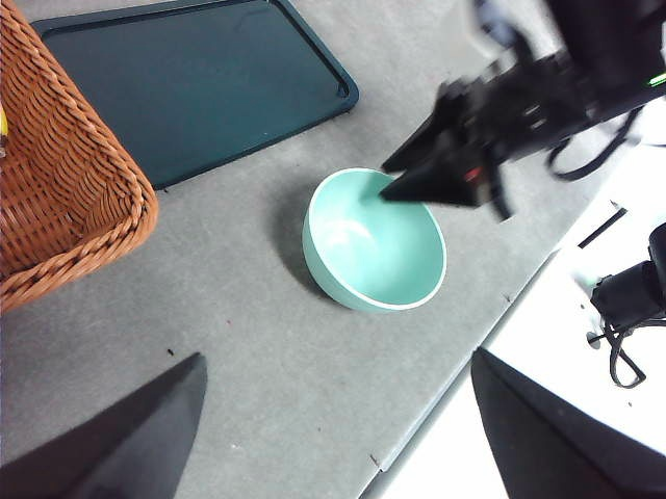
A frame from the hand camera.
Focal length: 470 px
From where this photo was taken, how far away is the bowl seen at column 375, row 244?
Approx. 42 cm
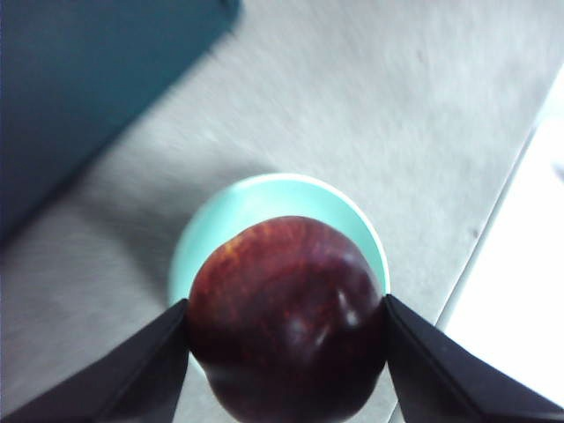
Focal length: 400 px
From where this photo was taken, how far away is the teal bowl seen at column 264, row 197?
Approx. 24 cm
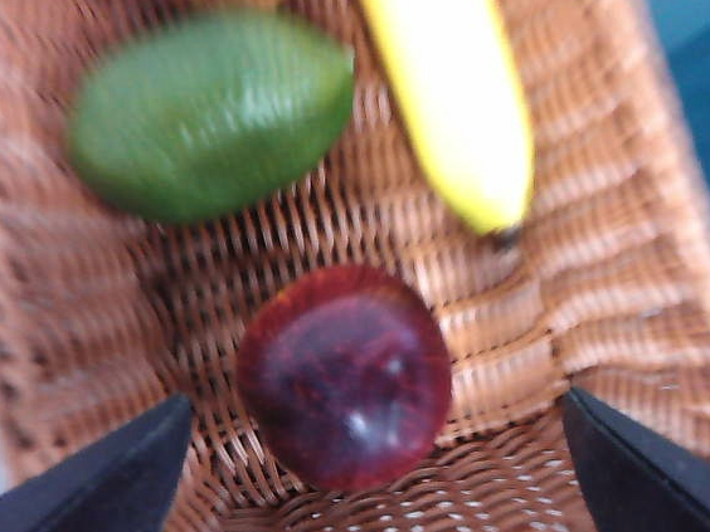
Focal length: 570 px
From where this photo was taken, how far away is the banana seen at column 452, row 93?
Approx. 18 cm
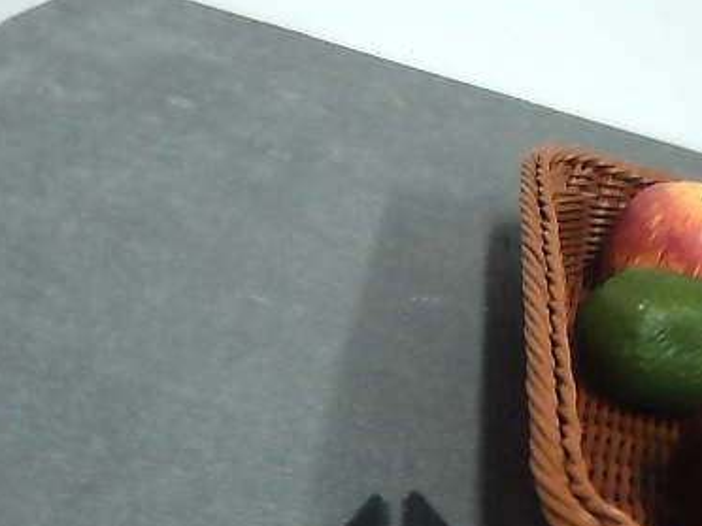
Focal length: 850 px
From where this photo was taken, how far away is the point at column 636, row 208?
Approx. 39 cm
